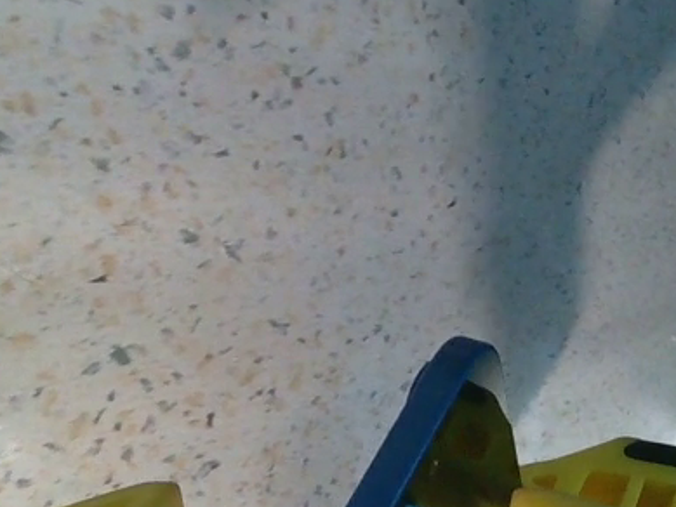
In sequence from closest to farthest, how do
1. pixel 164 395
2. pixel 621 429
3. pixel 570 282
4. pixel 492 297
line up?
1. pixel 164 395
2. pixel 492 297
3. pixel 570 282
4. pixel 621 429

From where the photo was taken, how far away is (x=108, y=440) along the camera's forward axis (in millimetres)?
130

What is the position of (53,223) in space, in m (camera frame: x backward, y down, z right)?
(-0.114, -0.005, -0.048)

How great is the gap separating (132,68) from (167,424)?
0.071 m

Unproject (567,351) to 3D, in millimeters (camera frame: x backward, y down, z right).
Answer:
(-284, 41, 97)

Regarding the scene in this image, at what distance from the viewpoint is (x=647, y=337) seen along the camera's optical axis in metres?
0.360

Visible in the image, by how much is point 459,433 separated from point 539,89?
13.8 centimetres

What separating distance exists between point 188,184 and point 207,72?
2.2 cm

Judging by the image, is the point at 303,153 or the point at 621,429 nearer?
the point at 303,153

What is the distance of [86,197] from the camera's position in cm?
11.7

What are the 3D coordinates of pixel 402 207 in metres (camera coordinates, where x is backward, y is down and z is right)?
(-0.182, -0.012, 0.017)

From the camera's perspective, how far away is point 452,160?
0.635ft

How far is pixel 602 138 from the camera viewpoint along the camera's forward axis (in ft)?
0.863

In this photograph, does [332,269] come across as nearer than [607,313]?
Yes

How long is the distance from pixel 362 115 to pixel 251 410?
0.245 ft

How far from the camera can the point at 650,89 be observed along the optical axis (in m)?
0.288

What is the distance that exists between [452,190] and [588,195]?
0.094 m

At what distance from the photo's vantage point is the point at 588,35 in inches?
9.30

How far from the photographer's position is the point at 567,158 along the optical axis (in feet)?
0.803

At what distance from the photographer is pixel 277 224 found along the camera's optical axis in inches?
5.93

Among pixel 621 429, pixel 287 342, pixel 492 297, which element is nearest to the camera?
pixel 287 342

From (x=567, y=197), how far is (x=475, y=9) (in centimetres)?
9.3

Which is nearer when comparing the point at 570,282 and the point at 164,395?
the point at 164,395
